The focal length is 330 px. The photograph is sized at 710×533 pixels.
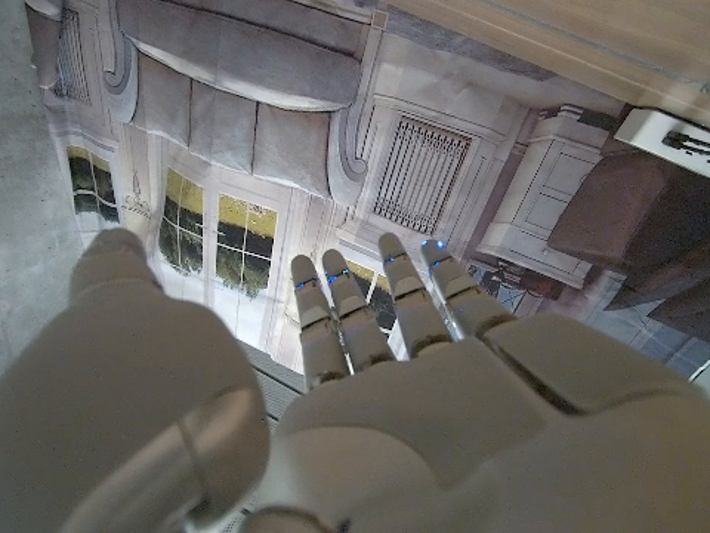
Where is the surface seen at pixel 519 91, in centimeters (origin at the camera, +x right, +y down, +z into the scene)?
(27.9, -27.5, 59.5)

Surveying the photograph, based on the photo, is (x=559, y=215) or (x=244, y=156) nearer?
(x=559, y=215)

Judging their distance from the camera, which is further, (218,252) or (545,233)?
(218,252)

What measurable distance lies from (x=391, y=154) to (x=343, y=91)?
5.79 inches

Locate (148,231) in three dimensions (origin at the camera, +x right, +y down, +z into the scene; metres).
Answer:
(-0.615, -0.094, 0.937)

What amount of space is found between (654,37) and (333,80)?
1.659 feet

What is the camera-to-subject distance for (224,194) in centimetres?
79.5

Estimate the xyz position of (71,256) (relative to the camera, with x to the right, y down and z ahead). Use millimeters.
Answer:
(-1083, -33, 1179)

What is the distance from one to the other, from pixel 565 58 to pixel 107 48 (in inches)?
36.91

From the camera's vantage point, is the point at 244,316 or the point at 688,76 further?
the point at 244,316

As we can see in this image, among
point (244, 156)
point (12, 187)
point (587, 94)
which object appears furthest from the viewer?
point (12, 187)

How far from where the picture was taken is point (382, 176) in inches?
27.62

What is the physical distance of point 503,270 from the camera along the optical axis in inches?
27.64

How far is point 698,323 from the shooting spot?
2.089ft

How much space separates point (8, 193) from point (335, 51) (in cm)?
103.0

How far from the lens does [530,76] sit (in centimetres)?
58.4

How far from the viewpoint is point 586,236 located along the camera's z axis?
639mm

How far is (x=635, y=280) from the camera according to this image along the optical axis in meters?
0.641

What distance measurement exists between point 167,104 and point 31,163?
54.5 centimetres

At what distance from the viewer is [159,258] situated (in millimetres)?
936

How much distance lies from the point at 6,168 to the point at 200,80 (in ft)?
2.214

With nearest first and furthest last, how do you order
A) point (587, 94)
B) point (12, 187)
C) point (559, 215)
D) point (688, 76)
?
point (688, 76)
point (587, 94)
point (559, 215)
point (12, 187)

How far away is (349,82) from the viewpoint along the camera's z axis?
0.651m
